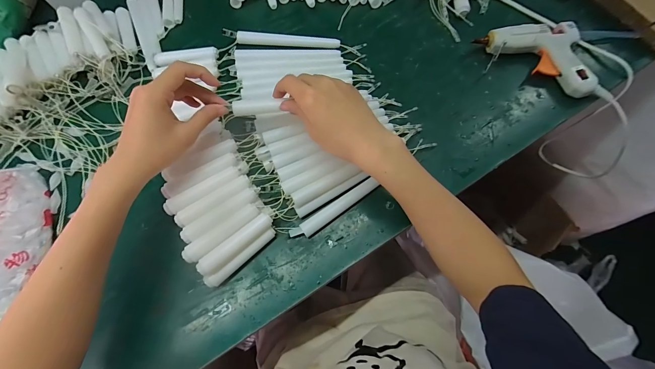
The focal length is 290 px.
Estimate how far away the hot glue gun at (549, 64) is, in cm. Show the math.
Edge pixels: (490, 31), (596, 86)
Actual span ≈ 15.6 cm
Apparent span = √((596 - 490)² + (86 - 31)²) = 119 px
Distance from the camera = focal length · actual span / apparent span = 290 · 15.6 / 119 = 38.0 cm
